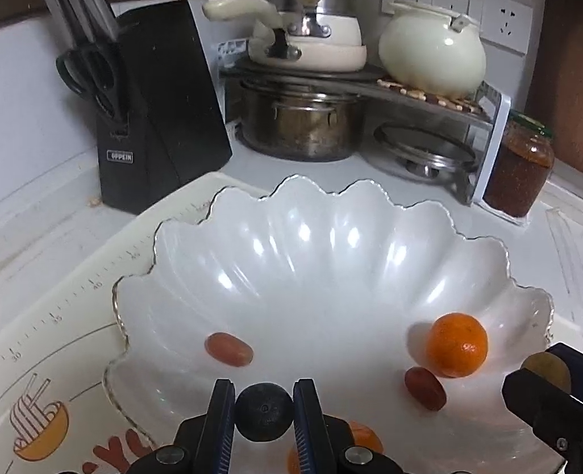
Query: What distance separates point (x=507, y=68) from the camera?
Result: 18.4 inches
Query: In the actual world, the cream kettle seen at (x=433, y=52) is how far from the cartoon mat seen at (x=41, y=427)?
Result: 22.3 inches
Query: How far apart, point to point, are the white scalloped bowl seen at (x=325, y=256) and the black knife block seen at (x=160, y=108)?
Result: 8.7 inches
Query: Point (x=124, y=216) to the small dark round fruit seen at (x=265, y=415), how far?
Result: 13.1 inches
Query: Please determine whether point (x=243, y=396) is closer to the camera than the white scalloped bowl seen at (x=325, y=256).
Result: yes
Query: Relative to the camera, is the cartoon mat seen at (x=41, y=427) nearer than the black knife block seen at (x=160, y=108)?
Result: yes
